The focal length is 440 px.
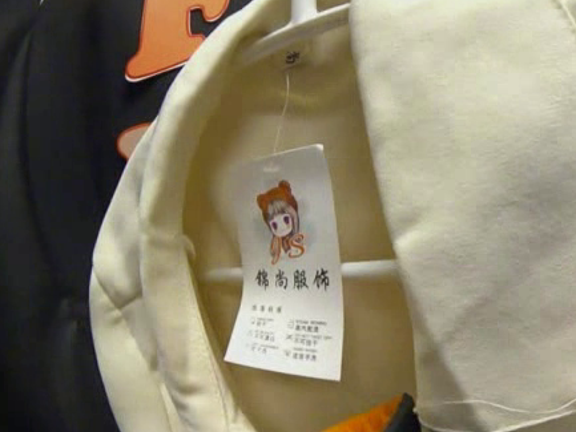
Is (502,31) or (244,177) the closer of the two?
(502,31)

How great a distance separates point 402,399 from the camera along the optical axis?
0.441 feet

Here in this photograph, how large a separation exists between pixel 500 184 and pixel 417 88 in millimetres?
32

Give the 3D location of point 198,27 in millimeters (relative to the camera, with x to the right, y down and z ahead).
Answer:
(-233, -421, 816)

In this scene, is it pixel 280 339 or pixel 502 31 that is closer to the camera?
pixel 502 31

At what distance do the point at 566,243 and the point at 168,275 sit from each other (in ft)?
0.496

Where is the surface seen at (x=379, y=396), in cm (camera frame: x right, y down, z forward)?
(2.8, 7.7, 14.6)

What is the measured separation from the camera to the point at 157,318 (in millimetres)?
178

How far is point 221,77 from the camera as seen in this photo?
16.5cm

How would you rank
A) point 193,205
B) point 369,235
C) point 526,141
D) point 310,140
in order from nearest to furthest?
point 526,141 < point 369,235 < point 310,140 < point 193,205

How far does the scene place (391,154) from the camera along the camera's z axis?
0.291 ft

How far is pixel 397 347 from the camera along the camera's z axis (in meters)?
0.140

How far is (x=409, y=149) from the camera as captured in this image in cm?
8.7

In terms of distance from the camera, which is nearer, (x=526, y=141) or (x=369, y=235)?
(x=526, y=141)

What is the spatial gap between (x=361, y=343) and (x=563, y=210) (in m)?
0.098

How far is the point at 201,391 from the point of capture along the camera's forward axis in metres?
0.177

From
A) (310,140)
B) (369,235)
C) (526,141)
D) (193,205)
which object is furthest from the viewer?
(193,205)

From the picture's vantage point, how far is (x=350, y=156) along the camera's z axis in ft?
0.512

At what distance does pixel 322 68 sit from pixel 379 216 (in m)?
0.075

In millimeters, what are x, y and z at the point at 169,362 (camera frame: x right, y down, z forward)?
(-60, 70, 178)

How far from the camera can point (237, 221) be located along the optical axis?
0.631ft

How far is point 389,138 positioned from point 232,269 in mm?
127

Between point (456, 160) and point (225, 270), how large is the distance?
0.140 meters
